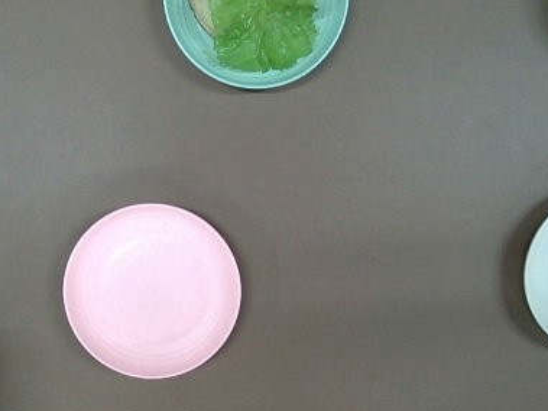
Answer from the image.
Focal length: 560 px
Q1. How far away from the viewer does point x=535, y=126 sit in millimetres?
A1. around 688 millimetres

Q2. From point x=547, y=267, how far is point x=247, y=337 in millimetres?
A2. around 355 millimetres

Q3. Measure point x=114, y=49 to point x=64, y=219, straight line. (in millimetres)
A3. around 197 millimetres

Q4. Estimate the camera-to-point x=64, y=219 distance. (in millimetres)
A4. around 620 millimetres

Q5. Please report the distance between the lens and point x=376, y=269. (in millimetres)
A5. around 669 millimetres

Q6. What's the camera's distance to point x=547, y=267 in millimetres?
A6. around 678 millimetres

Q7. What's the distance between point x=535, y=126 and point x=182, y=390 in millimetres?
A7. around 511 millimetres

